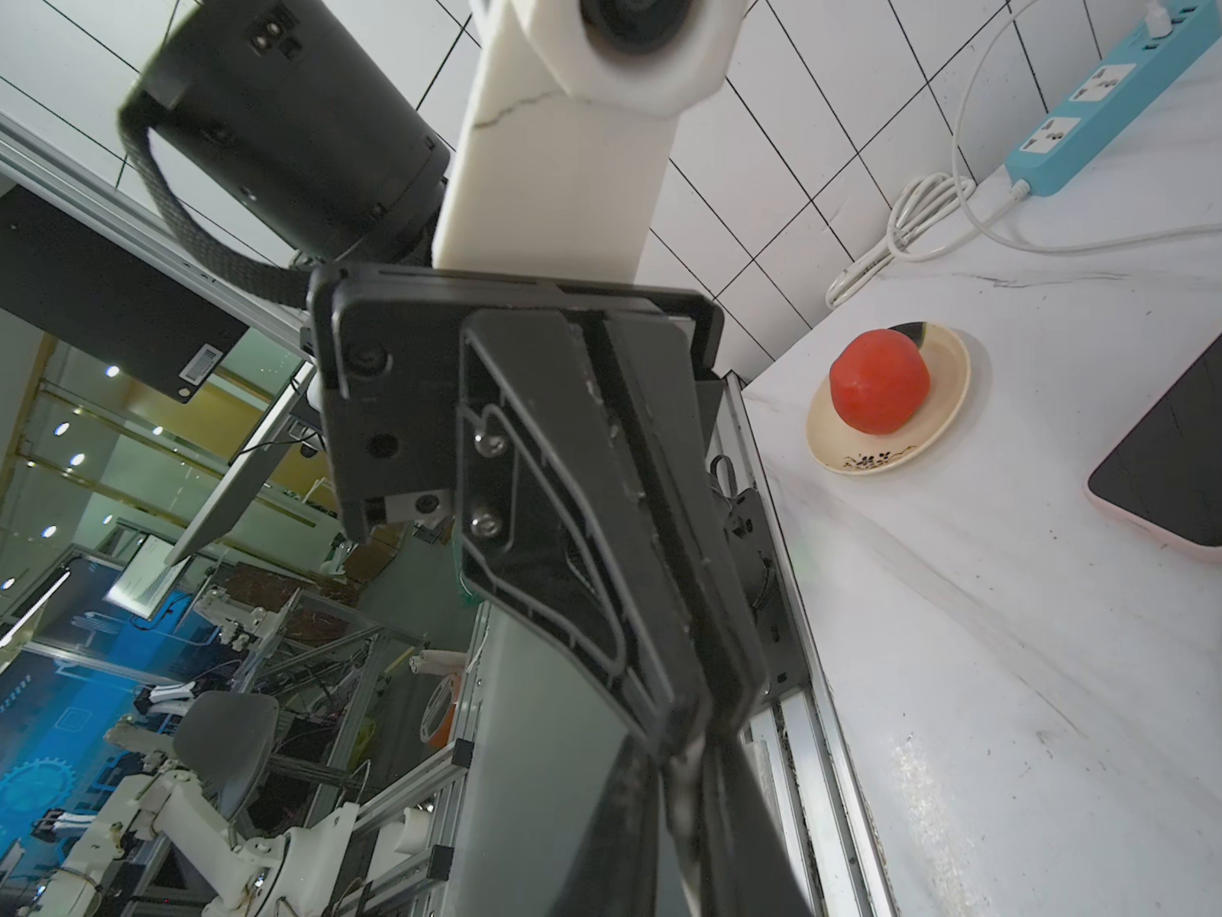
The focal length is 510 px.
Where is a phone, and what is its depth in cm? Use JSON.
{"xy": [1207, 453], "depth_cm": 27.2}
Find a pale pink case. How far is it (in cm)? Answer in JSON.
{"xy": [1217, 555], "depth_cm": 25.5}
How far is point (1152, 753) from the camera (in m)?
0.240
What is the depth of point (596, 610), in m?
0.101
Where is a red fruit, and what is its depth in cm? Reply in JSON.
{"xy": [880, 374], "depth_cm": 41.0}
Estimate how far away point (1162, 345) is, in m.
0.324
